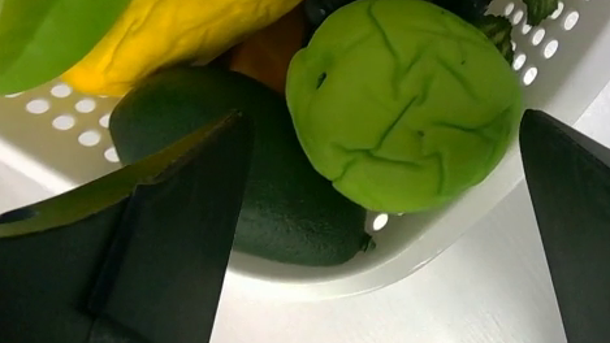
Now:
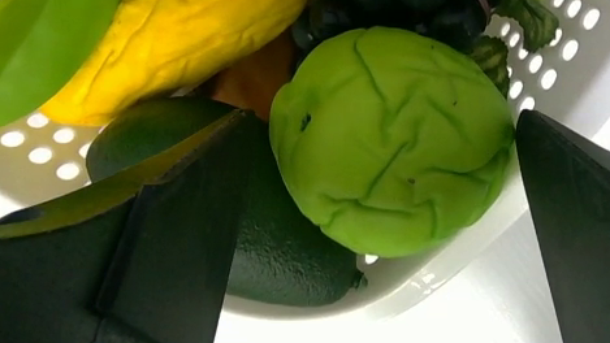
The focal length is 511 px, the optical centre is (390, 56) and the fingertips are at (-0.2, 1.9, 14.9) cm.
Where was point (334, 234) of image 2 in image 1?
[346, 188]
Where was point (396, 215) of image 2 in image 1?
[405, 166]
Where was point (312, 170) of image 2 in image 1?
[327, 122]
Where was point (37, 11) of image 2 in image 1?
out of view
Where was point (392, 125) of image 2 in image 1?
[403, 80]
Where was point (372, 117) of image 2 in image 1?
[385, 72]
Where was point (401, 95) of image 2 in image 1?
[412, 53]
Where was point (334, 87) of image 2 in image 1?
[349, 46]
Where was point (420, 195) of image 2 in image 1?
[429, 148]
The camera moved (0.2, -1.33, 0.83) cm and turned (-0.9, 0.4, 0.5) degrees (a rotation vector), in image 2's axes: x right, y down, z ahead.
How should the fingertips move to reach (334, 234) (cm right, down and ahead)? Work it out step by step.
In image 1: (346, 188)
Lens distortion: small
Without the rotation = (346, 188) rotated by (0.9, -0.4, -0.5) degrees = (344, 180)
Parallax in y = 180 − 234 = -54 px
Pixels from centre = 180 − 56 = 124 px
Depth = (focal length × move down − pixels from centre × move ahead) / parallax = (511 × (-1.33) − 124 × 0.83) / (-54) = (-679.63 − 102.92) / (-54) = -782.55 / (-54) = 14.5 cm
Right of the camera = (x − centre x) × depth / focal length = (334 − 390) × 14.5 / 511 = -1.6 cm
Down from the camera = (y − centre y) × depth / focal length = (234 − 56) × 14.5 / 511 = 5.1 cm
Offset = (right, down, depth) − fingertips = (-1.6, 5.1, 14.5) − (-0.2, 1.9, 14.9) = (-1.4, 3.2, -0.4) cm
Between the fingers? maybe
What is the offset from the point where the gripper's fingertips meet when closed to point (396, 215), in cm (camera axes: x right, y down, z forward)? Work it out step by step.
In image 1: (405, 166)
Lens distortion: small
Without the rotation = (405, 166) rotated by (0.9, -0.4, -0.5) degrees = (402, 157)
Parallax in y = 157 − 215 = -58 px
Pixels from centre = 157 − 56 = 101 px
Depth = (focal length × move down − pixels from centre × move ahead) / parallax = (511 × (-1.33) − 101 × 0.83) / (-58) = (-679.63 − 83.83) / (-58) = -763.46 / (-58) = 13.2 cm
Right of the camera = (x − centre x) × depth / focal length = (396 − 390) × 13.2 / 511 = 0.2 cm
Down from the camera = (y − centre y) × depth / focal length = (215 − 56) × 13.2 / 511 = 4.1 cm
Offset = (right, down, depth) − fingertips = (0.2, 4.1, 13.2) − (-0.2, 1.9, 14.9) = (0.4, 2.2, -1.7) cm
Between the fingers? maybe
